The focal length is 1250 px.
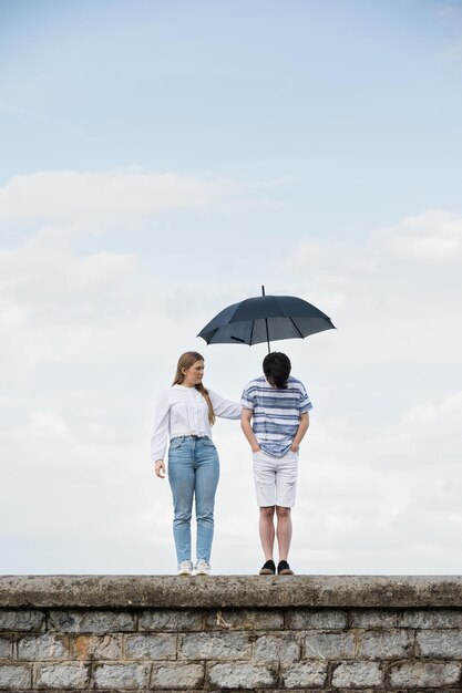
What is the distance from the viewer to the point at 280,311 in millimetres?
10461

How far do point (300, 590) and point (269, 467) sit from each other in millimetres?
1214

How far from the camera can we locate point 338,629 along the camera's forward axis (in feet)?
30.4

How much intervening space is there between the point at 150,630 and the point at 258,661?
828 millimetres

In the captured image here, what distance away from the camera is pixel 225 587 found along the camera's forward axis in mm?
9117

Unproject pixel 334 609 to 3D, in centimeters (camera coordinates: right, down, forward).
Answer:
(76, 195, 926)

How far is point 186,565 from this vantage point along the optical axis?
9.90 m

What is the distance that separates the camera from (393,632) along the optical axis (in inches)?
367

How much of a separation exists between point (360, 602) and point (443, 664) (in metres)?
0.80

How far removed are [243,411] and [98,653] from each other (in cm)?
228

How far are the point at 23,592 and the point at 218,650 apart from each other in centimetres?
149

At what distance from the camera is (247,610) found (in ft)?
30.1

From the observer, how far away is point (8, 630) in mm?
9188

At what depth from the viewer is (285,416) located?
10141 mm

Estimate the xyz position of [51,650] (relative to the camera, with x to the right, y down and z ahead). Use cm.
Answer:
(-132, 224, 918)

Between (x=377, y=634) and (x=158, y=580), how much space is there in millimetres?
1678

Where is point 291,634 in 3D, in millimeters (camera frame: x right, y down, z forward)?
(450, 2131, 9219)

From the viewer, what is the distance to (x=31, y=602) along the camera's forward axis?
9.12 metres
